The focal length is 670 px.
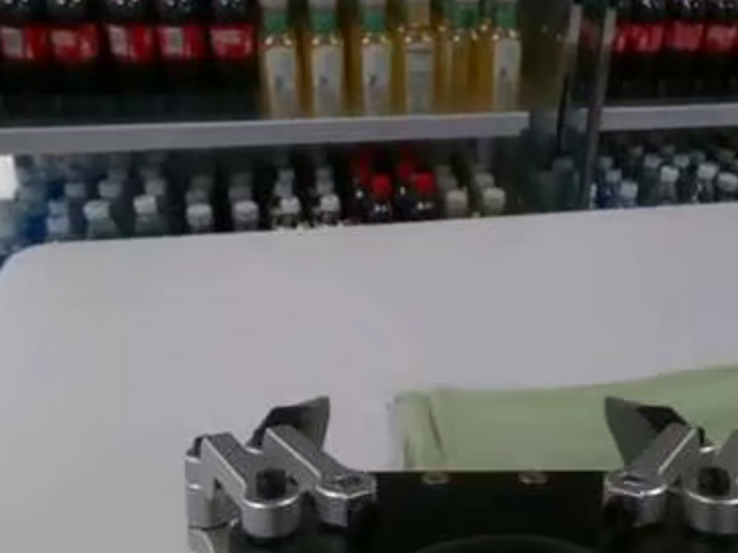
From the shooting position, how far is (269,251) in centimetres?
54.5

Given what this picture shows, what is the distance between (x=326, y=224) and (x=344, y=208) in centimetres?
5.0

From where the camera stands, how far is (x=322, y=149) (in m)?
1.27

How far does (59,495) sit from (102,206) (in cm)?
90.9

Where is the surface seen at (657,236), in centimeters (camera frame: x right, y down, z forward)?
(25.5, -3.5, 57.0)

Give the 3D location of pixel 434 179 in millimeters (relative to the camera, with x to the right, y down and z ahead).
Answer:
(113, -165, 1139)

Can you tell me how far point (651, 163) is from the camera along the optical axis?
1243 millimetres

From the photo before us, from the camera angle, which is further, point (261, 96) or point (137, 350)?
point (261, 96)

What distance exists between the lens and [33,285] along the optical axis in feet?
1.66

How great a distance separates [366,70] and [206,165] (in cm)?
38.8

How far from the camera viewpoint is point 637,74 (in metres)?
1.12

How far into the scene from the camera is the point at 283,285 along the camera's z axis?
504 mm

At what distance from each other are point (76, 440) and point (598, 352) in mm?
313

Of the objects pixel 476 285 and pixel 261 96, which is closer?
pixel 476 285

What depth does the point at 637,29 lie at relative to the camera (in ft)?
3.50

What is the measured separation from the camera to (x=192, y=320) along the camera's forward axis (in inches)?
18.38

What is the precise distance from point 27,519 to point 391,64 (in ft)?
2.83

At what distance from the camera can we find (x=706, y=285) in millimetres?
502

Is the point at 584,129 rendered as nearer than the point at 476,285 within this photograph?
No

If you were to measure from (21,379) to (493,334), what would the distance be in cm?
29.1

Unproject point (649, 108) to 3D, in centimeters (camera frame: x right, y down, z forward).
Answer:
(48.9, -29.1, 111.6)

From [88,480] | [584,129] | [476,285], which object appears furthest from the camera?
[584,129]

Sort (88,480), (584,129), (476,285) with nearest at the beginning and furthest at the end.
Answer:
(88,480), (476,285), (584,129)
